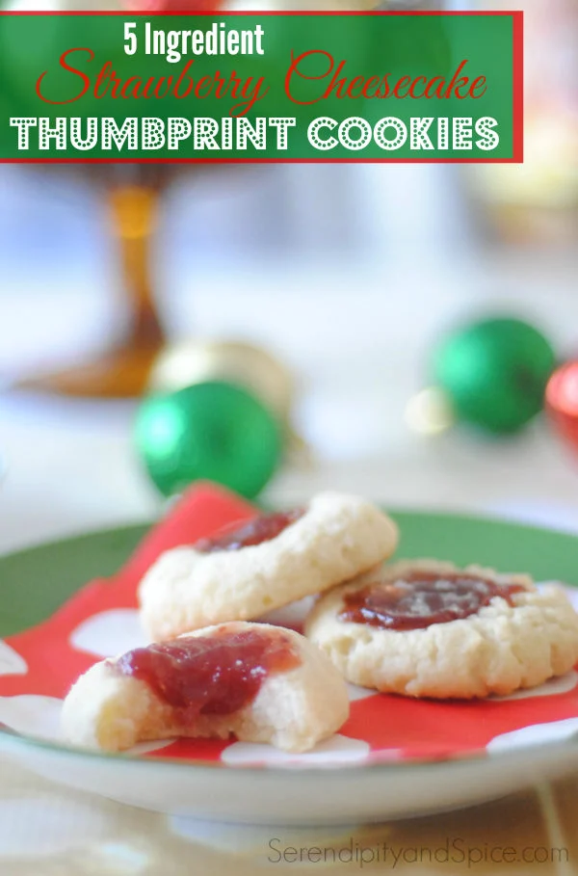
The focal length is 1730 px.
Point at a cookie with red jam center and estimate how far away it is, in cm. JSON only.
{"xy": [210, 692], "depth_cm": 27.3}
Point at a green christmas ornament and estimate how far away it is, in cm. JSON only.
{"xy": [208, 438], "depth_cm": 42.4}
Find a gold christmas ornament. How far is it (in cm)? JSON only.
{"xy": [234, 372], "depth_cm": 47.4}
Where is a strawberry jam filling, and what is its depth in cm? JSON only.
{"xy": [422, 600], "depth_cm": 30.5}
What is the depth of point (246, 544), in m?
0.322
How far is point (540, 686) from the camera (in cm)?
29.3
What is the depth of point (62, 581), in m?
0.337
